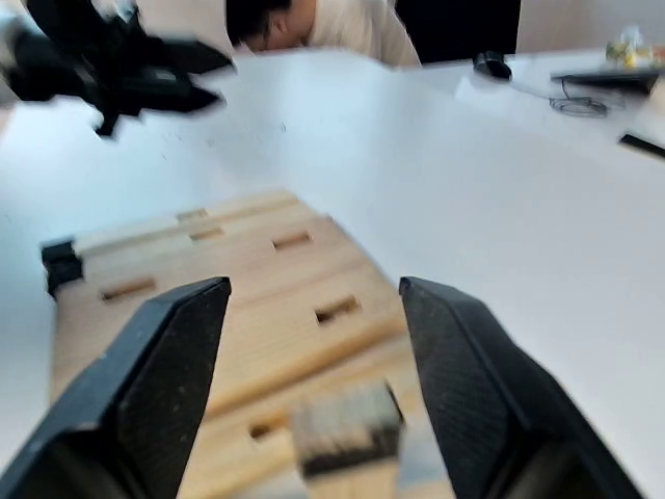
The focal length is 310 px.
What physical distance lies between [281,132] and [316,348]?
39.3 cm

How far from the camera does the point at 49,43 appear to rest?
210 mm

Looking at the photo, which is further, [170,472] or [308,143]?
[308,143]

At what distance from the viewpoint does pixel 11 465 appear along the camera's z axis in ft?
0.144

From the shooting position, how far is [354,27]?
0.920 metres

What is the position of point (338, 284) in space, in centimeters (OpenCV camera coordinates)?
(0.8, 1.2, 22.5)

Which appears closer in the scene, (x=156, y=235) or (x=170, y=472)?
(x=170, y=472)

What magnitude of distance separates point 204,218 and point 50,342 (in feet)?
0.479

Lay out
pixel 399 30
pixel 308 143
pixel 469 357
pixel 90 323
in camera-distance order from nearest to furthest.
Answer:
pixel 469 357
pixel 90 323
pixel 308 143
pixel 399 30

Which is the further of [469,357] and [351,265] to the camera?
[351,265]

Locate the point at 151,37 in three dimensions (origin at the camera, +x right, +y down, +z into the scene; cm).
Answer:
(-13.2, -17.2, 23.5)

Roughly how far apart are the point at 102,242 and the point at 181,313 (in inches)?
10.48

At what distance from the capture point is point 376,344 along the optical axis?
0.634 ft

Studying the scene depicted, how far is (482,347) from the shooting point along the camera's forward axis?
0.200ft

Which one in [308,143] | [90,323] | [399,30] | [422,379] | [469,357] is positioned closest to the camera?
[469,357]

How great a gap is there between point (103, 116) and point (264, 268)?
0.524 ft

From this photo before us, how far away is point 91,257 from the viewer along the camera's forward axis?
0.865ft

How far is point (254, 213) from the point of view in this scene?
11.53 inches

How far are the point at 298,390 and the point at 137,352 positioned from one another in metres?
0.128

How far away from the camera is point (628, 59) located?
773 millimetres

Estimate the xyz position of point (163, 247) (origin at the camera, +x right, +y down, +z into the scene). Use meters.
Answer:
(-0.134, -0.016, 0.260)

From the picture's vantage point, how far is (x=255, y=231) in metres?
0.272

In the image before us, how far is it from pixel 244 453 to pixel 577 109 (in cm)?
73.6
